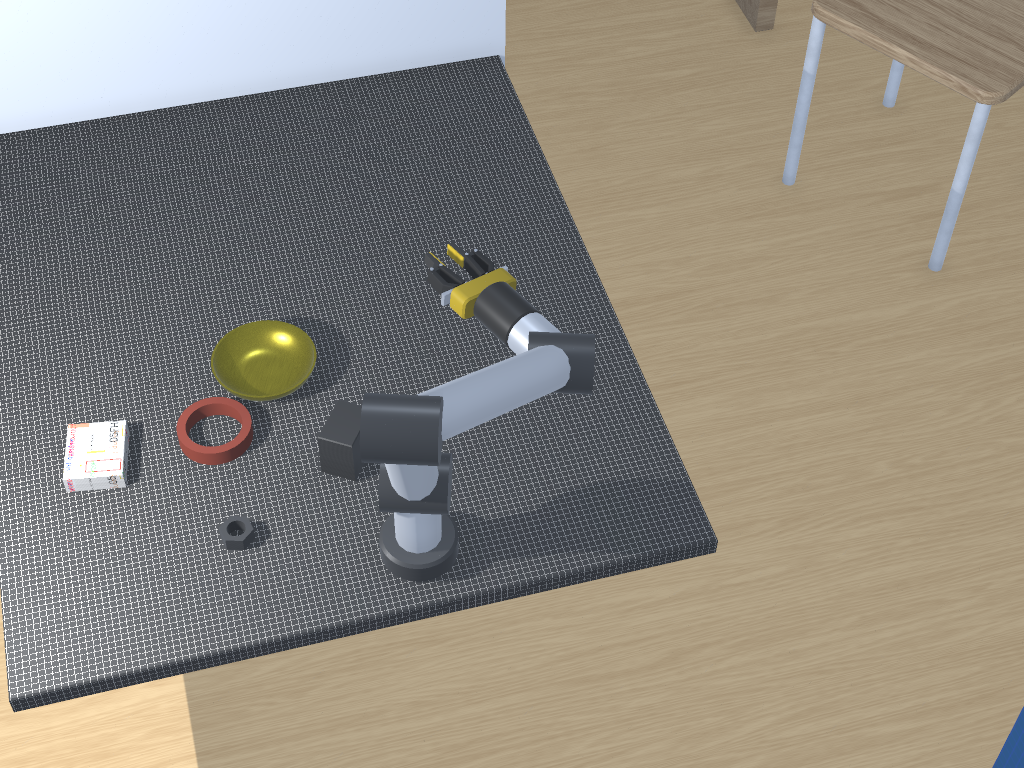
Where along the depth axis is the block seen at 341,442, counting from the camera? -> Approx. 2.0 meters
Give me the depth of the box seen at 96,456. -> Approx. 2.1 meters
Which is the more faraway one, the surface at 67,477 or the surface at 377,748? -> The surface at 377,748
